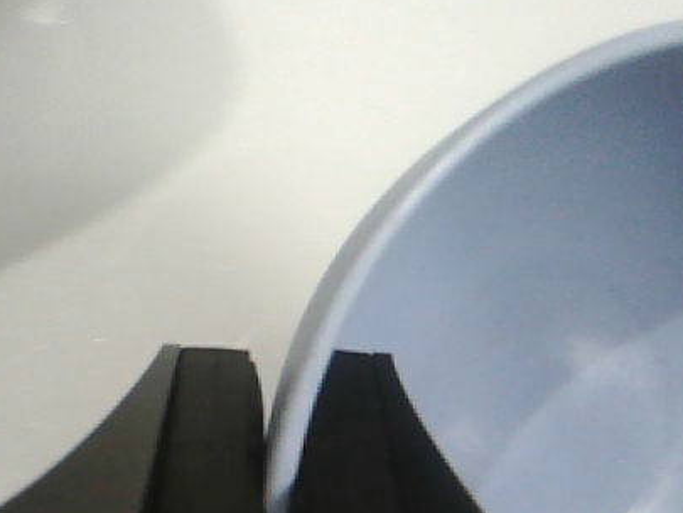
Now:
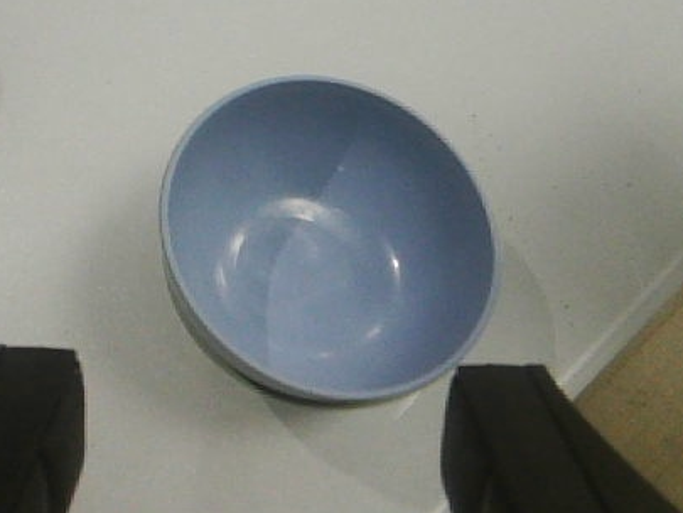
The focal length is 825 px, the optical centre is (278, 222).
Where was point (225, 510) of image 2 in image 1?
out of view
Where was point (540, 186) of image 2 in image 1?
out of view
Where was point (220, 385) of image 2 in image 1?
out of view
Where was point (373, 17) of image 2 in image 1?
out of view
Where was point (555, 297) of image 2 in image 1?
out of view
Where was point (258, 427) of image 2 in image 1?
out of view
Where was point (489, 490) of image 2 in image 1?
on the gripper
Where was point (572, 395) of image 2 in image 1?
out of view
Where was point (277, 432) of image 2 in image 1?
out of view
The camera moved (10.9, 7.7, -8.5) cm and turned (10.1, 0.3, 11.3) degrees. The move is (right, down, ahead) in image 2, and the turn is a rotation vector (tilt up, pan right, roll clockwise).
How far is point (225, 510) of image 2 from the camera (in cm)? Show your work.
Same point in image 1: out of view, so can't triangulate
Depth ≈ 34.0 cm
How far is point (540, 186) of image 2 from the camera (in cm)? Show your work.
Same point in image 1: out of view, so can't triangulate
Depth ≈ 40.2 cm
